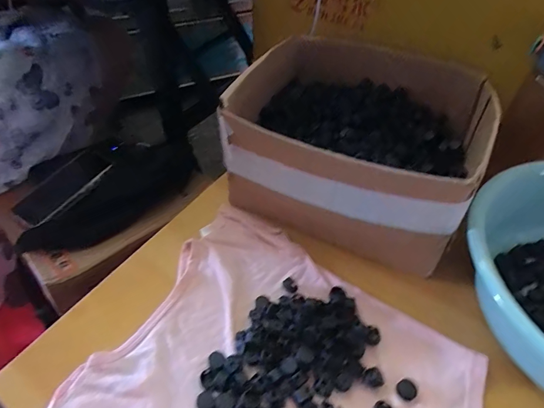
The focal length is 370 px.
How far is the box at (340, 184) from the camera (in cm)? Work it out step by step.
Opposite edges: (225, 91), (477, 190)
True size ≈ 34.5 cm
Size in the image = √((477 − 225)² + (190 − 91)²) = 271 px
Distance from the camera = focal length × true size / size in the image = 370 × 34.5 / 271 = 47.1 cm
